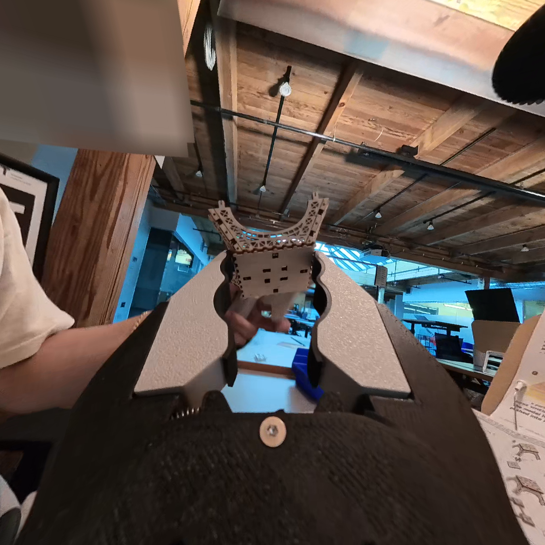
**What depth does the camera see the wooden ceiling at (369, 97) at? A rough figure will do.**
2.6 m

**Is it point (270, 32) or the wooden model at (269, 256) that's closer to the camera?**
the wooden model at (269, 256)

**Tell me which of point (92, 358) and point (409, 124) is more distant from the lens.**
point (409, 124)

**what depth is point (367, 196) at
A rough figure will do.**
4.1 m

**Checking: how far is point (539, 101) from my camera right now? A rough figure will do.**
0.9 m

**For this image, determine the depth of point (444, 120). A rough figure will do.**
2.6 m

